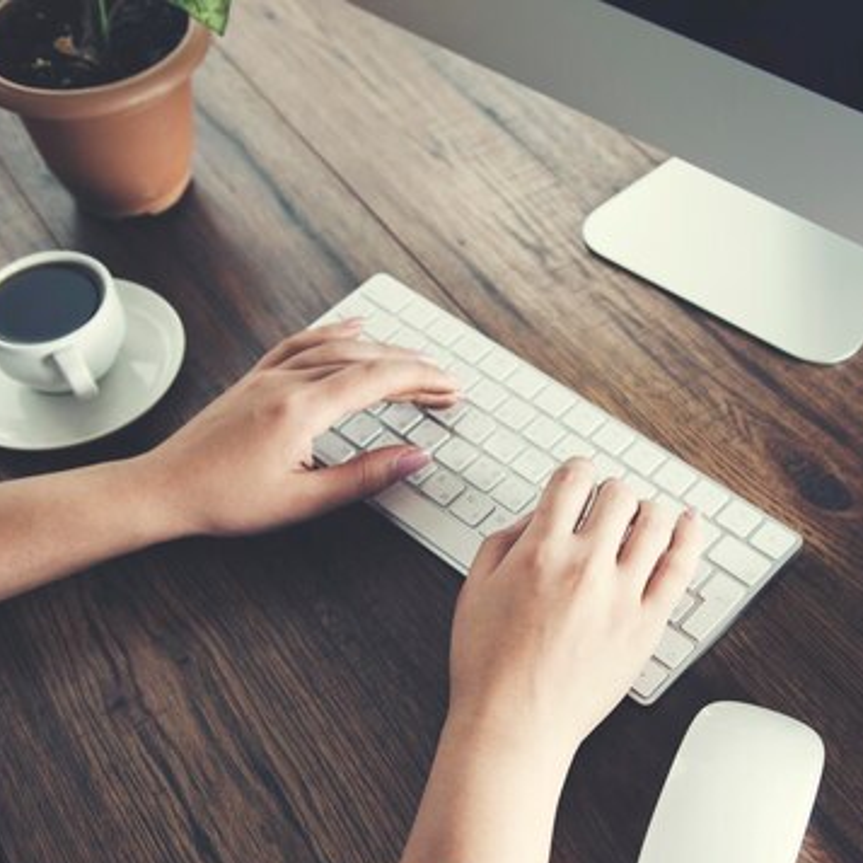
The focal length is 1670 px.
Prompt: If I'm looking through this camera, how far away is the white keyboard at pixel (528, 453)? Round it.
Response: around 84 cm

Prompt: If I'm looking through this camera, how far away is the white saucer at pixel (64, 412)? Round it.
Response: around 87 cm

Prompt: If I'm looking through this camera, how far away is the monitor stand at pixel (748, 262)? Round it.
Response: around 93 cm

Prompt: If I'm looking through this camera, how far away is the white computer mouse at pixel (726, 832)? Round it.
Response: around 71 cm

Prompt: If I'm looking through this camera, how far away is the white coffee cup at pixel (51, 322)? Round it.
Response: around 84 cm

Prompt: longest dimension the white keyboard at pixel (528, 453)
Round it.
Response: around 26 cm

